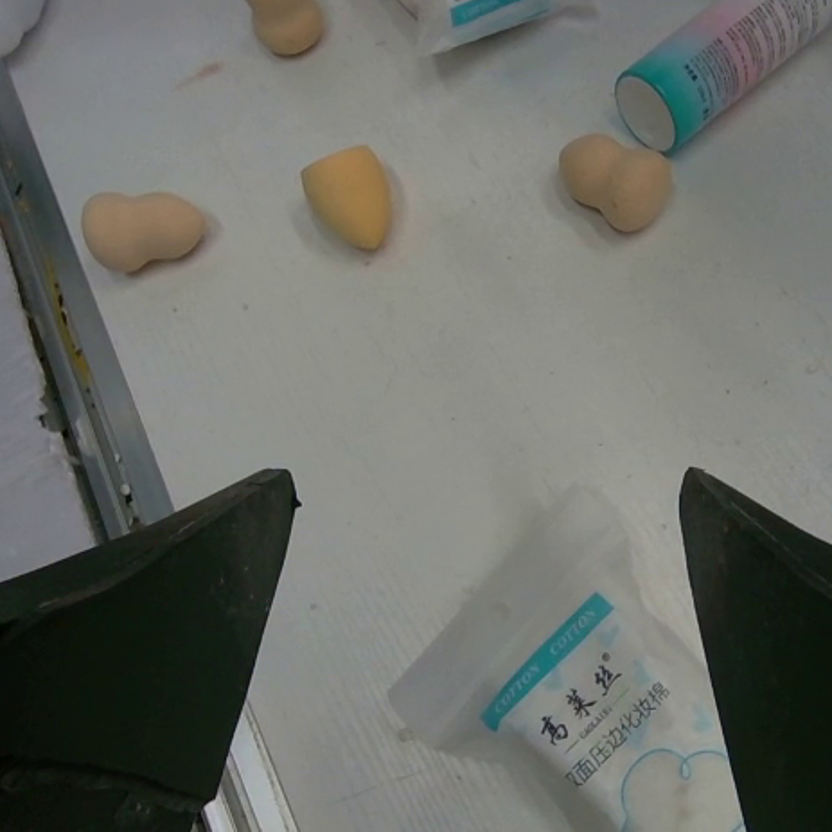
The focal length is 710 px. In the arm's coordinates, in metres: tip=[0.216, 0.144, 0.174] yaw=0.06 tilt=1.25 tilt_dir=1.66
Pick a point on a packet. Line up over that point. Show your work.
Packet: at (556, 680)
Spot straight below the gripper: (525, 576)
Gap right in the image ≈ 0.012 m
Gap up in the image ≈ -0.039 m
Image right, in the arm's axes = (cos(yaw), sin(yaw)) = (cos(0.06), sin(0.06)) = (0.998, 0.060)
Image up, in the arm's axes = (-sin(yaw), cos(yaw)) = (-0.060, 0.998)
Move = gap right × image right + gap up × image up = 0.012 × (0.998, 0.060) + (-0.039) × (-0.060, 0.998) = (0.014, -0.038) m
Target = tip + move = (0.216, 0.144) + (0.014, -0.038) = (0.230, 0.106) m
Length of the move = √(0.014² + (-0.038)²) = 0.040 m
Lined up before the move (within 0.02 m)? 0.040 ≥ 0.02, so no
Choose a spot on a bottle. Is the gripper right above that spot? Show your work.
Bottle: at (771, 15)
Spot straight below the gripper: (525, 576)
Gap right in the image ≈ 0.119 m
Gap up in the image ≈ 0.255 m
Image right, in the arm's axes = (cos(yaw), sin(yaw)) = (cos(0.06), sin(0.06)) = (0.998, 0.060)
Image up, in the arm's axes = (-sin(yaw), cos(yaw)) = (-0.060, 0.998)
Move = gap right × image right + gap up × image up = 0.119 × (0.998, 0.060) + 0.255 × (-0.060, 0.998) = (0.103, 0.262) m
Target = tip + move = (0.216, 0.144) + (0.103, 0.262) = (0.319, 0.406) m
Length of the move = √(0.103² + 0.262²) = 0.282 m
Lined up (within 0.02 m)? 0.282 ≥ 0.02, so no
